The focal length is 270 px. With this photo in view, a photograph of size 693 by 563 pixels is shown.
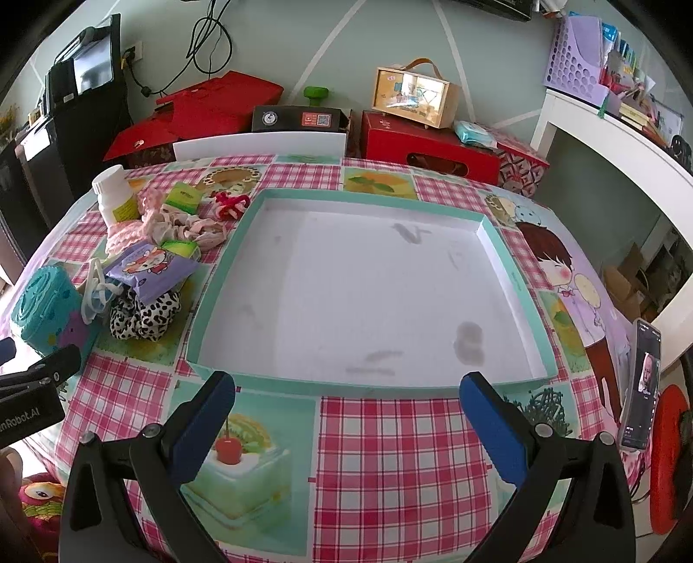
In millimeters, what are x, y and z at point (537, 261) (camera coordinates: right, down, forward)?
(276, -52, 305)

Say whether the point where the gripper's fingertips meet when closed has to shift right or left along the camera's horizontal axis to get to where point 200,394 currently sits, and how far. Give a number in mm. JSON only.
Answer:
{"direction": "left", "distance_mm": 51}

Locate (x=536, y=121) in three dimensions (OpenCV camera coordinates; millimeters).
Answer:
(637, -587, 559)

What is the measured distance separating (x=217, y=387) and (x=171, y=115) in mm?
789

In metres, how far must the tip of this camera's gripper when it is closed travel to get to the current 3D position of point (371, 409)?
0.07

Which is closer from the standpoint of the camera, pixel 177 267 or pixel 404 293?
pixel 177 267

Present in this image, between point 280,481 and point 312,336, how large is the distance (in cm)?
11.3

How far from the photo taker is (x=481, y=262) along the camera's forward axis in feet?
0.94

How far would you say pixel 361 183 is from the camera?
378 mm

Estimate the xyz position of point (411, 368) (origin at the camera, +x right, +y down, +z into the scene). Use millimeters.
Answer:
(51, 54, 196)

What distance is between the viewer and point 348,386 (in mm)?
162

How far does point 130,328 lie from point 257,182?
0.935ft

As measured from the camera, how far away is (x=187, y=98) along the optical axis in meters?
0.39

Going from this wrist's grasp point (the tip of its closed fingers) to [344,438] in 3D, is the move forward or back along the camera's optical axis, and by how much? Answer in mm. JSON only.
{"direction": "forward", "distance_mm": 32}

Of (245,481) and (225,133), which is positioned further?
(225,133)

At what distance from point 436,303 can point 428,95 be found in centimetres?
55.1

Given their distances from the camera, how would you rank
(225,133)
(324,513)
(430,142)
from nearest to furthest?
(324,513) < (225,133) < (430,142)

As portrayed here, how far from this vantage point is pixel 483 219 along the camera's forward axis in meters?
0.31

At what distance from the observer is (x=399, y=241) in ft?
0.96

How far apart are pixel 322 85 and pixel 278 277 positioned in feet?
2.27

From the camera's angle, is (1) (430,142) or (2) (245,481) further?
(1) (430,142)

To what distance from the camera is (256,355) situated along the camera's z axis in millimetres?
193

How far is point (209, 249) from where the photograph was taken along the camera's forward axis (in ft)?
0.88

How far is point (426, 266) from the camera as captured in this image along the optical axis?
27.0cm

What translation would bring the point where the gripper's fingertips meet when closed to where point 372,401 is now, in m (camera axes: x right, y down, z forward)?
(0.018, 0.037, 0.050)

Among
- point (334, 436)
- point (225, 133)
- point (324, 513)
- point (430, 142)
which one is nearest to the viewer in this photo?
point (324, 513)
